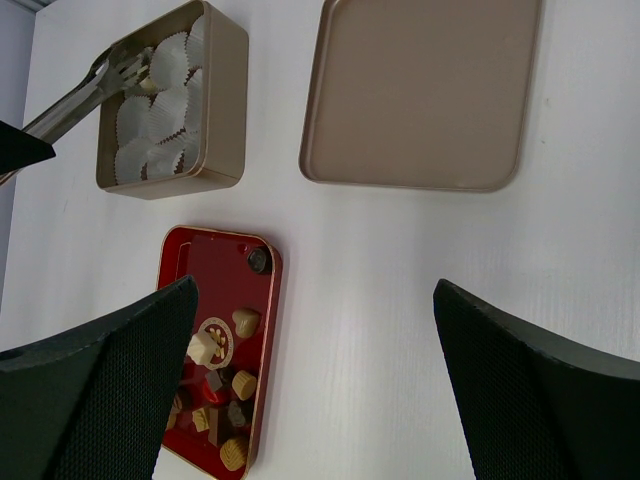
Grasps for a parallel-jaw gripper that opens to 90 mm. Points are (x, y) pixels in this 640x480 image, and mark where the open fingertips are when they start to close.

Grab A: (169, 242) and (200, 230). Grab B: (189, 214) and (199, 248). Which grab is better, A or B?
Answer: B

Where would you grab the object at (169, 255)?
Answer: [[182, 221], [191, 246]]

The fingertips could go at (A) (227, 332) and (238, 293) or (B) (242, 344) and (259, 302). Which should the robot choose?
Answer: B

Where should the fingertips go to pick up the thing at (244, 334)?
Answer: [[241, 340], [253, 302]]

